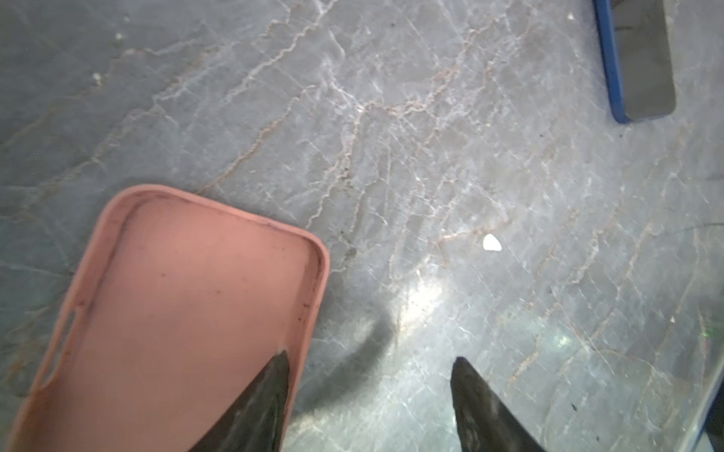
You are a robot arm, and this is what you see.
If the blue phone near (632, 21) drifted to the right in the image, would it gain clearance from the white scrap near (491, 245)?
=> yes
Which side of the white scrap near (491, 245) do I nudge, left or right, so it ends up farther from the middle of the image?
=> left
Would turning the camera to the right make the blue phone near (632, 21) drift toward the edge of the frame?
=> no
